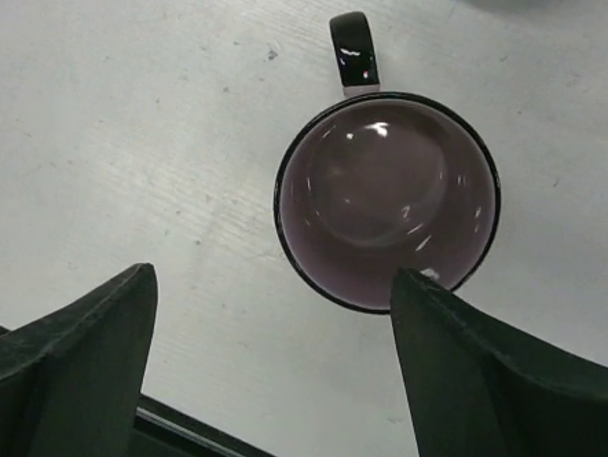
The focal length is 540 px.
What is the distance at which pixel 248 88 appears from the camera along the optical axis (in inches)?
11.41

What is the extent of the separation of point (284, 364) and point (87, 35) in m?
0.219

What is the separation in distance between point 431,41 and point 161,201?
17.1cm

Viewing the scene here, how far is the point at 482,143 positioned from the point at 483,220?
0.033m

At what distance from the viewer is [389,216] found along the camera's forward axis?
29.4 cm

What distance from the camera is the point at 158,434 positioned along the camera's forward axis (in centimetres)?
34.7

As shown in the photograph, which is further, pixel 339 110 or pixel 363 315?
pixel 363 315

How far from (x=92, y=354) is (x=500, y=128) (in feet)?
0.808

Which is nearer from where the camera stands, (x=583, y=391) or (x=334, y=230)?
(x=583, y=391)

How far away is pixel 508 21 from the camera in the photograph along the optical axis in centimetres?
27.2

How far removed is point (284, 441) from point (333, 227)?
0.462 feet

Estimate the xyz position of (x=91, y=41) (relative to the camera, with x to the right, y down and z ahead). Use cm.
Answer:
(-11.8, -10.3, 29.1)

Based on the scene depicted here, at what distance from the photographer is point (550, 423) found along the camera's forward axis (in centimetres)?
6.4

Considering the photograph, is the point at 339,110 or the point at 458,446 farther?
the point at 339,110

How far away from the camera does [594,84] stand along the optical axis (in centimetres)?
27.6

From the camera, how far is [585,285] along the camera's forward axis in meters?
0.300

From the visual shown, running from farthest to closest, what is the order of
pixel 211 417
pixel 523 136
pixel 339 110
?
pixel 211 417 → pixel 523 136 → pixel 339 110

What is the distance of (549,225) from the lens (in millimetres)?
294

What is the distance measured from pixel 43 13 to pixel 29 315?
0.182 metres

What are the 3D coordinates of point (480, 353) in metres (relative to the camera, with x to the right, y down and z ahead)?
(0.028, 0.020, 0.087)

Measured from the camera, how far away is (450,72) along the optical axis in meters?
0.280

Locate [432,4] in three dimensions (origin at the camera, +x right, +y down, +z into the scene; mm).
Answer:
(65, -114, 273)

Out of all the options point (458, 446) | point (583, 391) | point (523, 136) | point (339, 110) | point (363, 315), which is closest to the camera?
point (583, 391)
